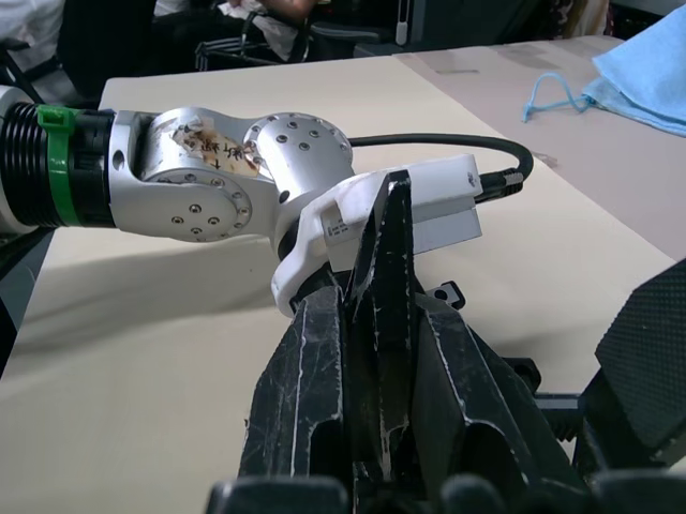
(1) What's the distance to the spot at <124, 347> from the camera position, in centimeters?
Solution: 22.3
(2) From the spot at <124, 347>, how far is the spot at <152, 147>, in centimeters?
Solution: 10.7
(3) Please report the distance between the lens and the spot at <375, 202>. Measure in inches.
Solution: 3.1
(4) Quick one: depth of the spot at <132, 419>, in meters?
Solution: 0.191
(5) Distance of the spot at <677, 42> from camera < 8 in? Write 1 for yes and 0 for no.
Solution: 0
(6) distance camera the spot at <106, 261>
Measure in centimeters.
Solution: 27.5
